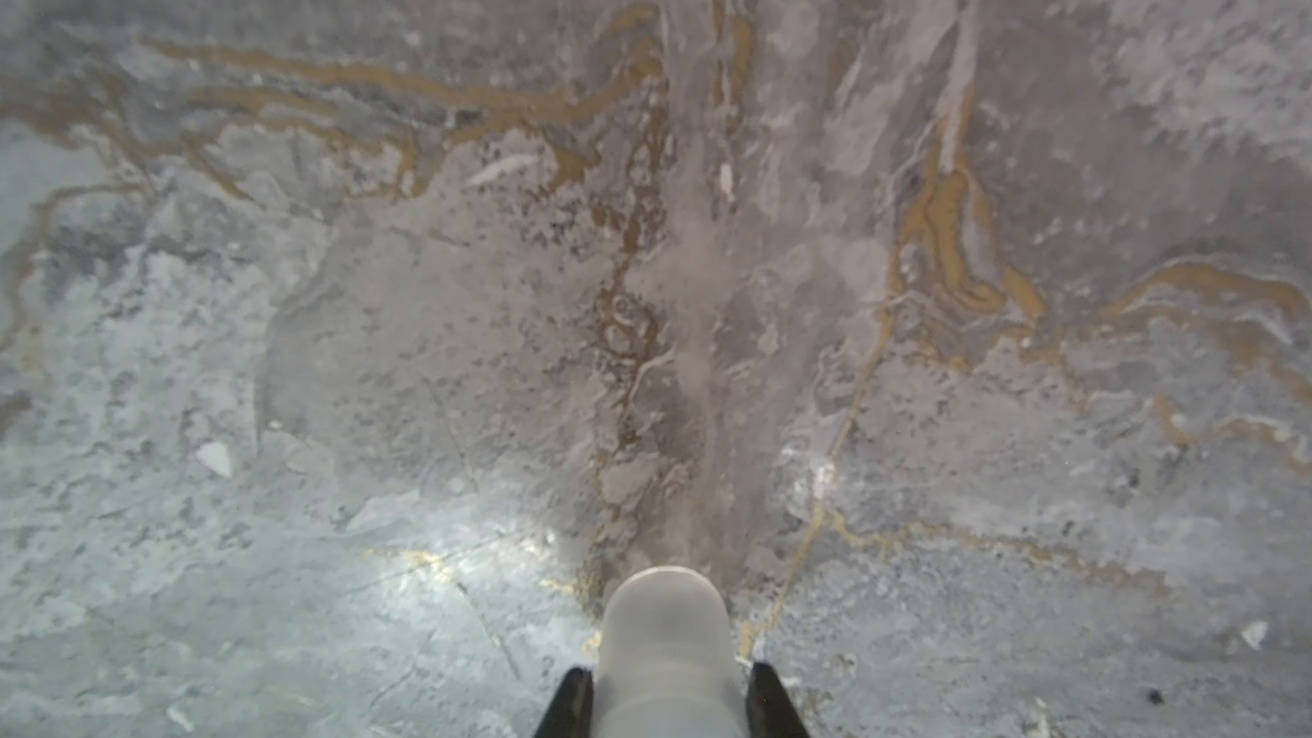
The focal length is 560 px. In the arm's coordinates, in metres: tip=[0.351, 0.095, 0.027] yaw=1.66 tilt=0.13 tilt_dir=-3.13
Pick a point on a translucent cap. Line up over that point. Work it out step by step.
Translucent cap: at (665, 666)
Going straight down, the gripper lands at: (658, 696)
Offset right in the image ≈ 0.001 m
Offset up in the image ≈ 0.013 m
Image right, in the arm's axes = (cos(yaw), sin(yaw)) = (cos(1.66), sin(1.66)) = (-0.089, 0.996)
Image up, in the arm's axes = (-sin(yaw), cos(yaw)) = (-0.996, -0.089)
Move = offset right × image right + offset up × image up = 0.001 × (-0.089, 0.996) + 0.013 × (-0.996, -0.089) = (-0.013, 0.000) m
New position = tip + move = (0.351, 0.095) + (-0.013, 0.000) = (0.338, 0.095) m
Length of the move = √((-0.013)² + 0.000²) = 0.013 m
Lined up to begin with (within 0.02 m)? 0.013 < 0.02, so yes
